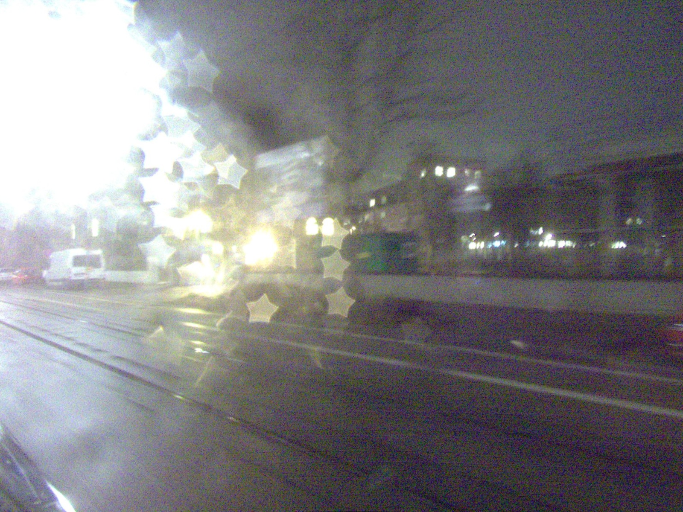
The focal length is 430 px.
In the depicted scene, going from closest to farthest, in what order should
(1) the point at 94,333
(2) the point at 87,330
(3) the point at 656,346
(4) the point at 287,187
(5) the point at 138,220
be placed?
(3) the point at 656,346 < (1) the point at 94,333 < (2) the point at 87,330 < (4) the point at 287,187 < (5) the point at 138,220

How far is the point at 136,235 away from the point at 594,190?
45.3 m

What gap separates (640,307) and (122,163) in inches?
3078

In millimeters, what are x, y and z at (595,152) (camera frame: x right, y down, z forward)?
(10025, -3954, 16446)

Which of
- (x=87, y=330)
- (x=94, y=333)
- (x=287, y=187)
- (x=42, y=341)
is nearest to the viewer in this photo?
(x=42, y=341)

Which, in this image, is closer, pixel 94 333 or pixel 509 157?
pixel 509 157

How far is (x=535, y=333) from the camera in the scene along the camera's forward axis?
8.58m

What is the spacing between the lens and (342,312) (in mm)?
11088

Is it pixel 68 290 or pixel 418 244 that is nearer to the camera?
pixel 418 244

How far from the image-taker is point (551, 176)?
54.8 feet

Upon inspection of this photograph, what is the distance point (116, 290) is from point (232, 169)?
1593cm

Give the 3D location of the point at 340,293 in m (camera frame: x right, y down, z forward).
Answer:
(-0.05, 1.49, 17.35)

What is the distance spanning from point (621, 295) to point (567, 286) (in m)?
1.29

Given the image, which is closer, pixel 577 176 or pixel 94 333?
pixel 94 333

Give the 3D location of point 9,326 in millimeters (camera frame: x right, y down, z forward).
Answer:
(-8392, 1734, 11075)

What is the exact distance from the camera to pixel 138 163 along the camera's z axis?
73.9 meters

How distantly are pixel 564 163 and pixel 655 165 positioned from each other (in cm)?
302

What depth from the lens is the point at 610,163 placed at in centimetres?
1635

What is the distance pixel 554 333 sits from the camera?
840 centimetres

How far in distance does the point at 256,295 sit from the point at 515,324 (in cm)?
795

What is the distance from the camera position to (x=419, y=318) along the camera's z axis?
995 centimetres

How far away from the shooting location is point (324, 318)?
11.3 m

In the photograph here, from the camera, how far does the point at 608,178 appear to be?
16.7 m
